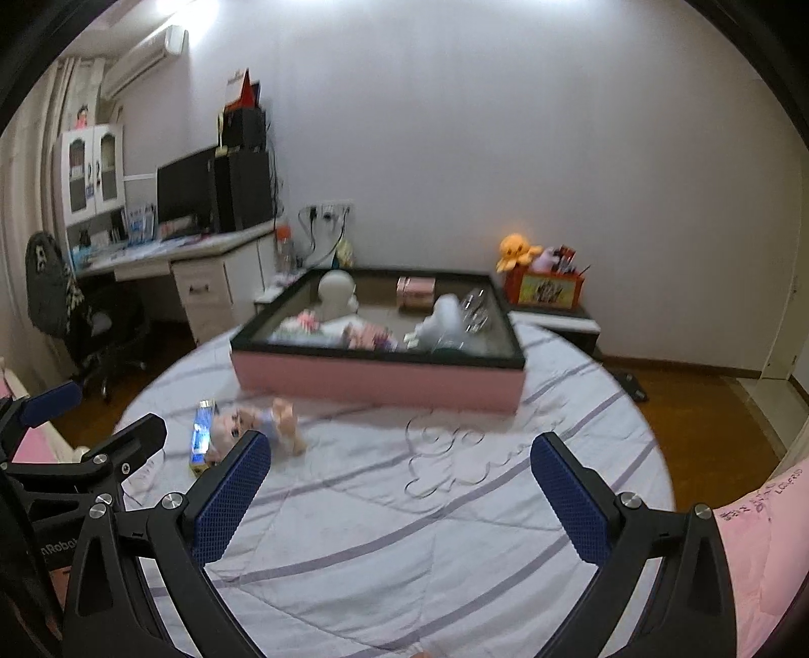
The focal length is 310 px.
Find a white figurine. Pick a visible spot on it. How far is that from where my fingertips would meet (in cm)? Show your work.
Where the fingertips would meet: at (400, 433), depth: about 12.9 cm
White figurine: at (335, 289), depth: about 37.2 cm
Forward = object depth - fingertip depth = 37.2 - 12.9 = 24.3 cm
Right of the fingertips: about -7.8 cm
Down from the fingertips: about -10.7 cm
Total distance = sqrt(forward^2 + right^2 + down^2) = sqrt(24.3^2 + (-7.8)^2 + (-10.7)^2) = 27.7 cm
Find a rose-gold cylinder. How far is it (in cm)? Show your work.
Location: (414, 291)
Edges: (396, 293), (434, 293)
Size in pixels = 434 - 396 = 38 px
True size: about 5.0 cm
Depth = focal length * true size / size in pixels = 310 * 5.0 / 38 = 40.8 cm
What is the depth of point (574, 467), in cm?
7.9
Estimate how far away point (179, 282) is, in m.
1.02
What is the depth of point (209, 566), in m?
0.13
